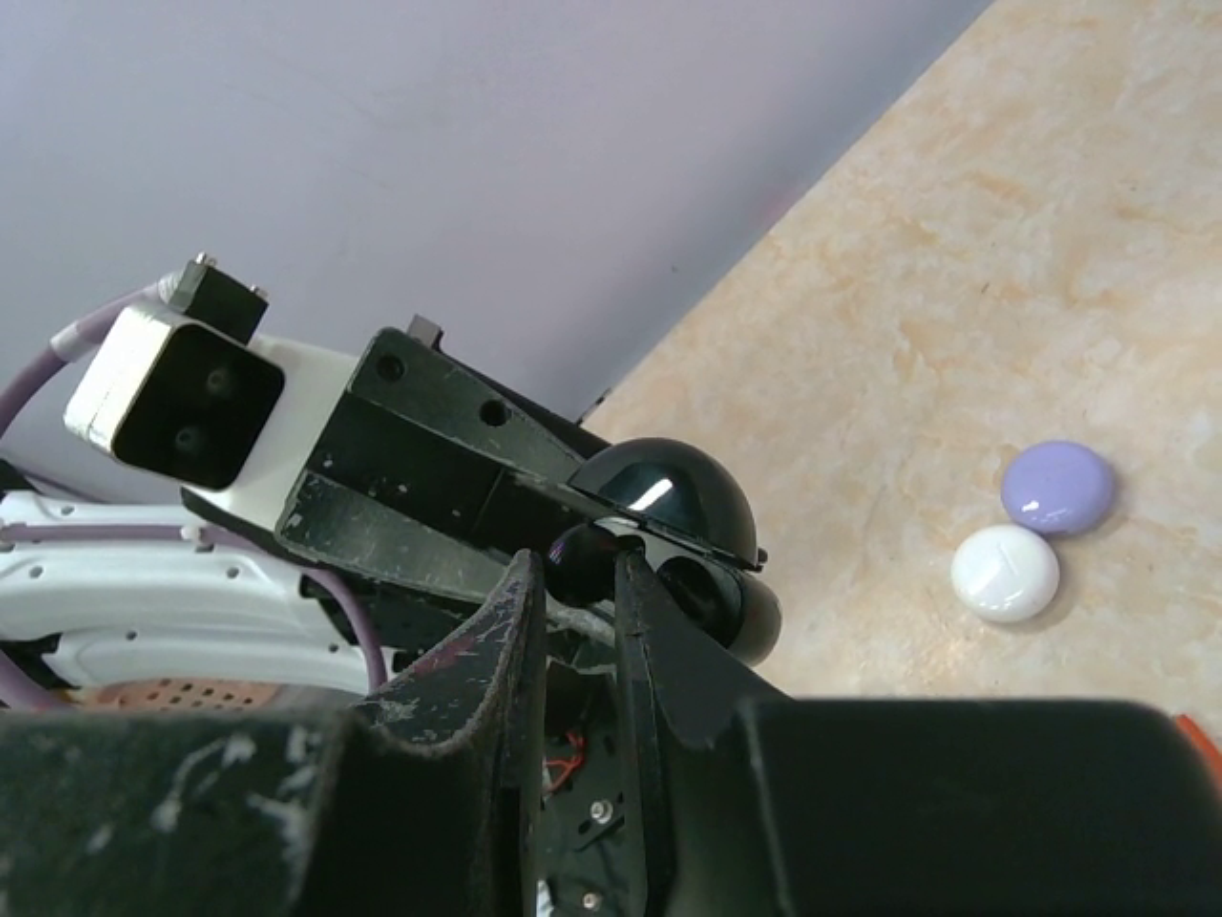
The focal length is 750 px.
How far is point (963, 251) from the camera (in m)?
0.49
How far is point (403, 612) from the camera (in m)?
0.34
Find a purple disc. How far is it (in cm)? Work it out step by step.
Location: (1058, 488)
Edges: (1058, 442), (1058, 533)
Size in pixels = 533 − 442 = 91 px
Actual size ≈ 4.7 cm
Distance = focal length × actual size / size in pixels = 750 × 4.7 / 91 = 38.7 cm
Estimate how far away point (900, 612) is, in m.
0.41
